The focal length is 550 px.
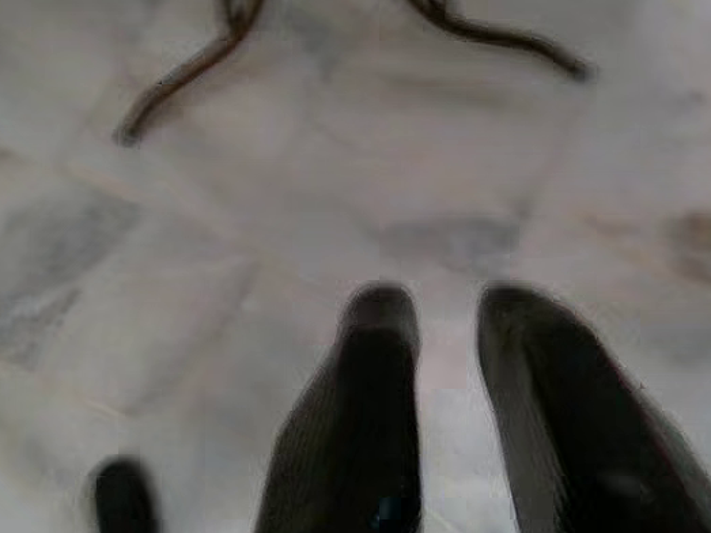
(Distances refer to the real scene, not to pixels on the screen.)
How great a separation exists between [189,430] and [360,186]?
39.1cm

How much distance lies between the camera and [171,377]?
2.299 ft

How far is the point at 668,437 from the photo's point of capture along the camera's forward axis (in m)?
0.063

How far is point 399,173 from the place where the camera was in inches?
30.77

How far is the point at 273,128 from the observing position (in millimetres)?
816

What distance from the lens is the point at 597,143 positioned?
0.773 m

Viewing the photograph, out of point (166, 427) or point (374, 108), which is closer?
point (166, 427)

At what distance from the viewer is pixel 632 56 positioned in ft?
2.602

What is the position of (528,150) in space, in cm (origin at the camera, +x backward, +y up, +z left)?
(-77.7, 16.5, -24.7)

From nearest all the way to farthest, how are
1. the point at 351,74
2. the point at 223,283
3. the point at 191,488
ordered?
the point at 191,488, the point at 223,283, the point at 351,74

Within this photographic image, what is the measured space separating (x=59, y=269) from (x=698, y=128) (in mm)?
918

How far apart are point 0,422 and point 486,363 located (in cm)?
78.8

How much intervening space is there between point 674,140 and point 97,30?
882mm

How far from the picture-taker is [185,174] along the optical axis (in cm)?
80.6

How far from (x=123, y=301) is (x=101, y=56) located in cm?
39.5

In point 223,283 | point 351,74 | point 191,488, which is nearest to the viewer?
point 191,488

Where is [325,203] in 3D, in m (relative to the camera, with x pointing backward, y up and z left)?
(-0.777, 0.088, 0.041)

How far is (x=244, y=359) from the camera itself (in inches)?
27.57

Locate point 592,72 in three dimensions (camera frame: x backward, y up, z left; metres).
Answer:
(-0.795, 0.284, -0.348)

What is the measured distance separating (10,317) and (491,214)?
2.163 ft

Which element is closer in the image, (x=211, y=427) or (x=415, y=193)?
(x=211, y=427)

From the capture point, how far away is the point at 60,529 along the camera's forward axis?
662 mm

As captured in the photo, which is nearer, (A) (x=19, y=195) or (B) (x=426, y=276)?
(B) (x=426, y=276)
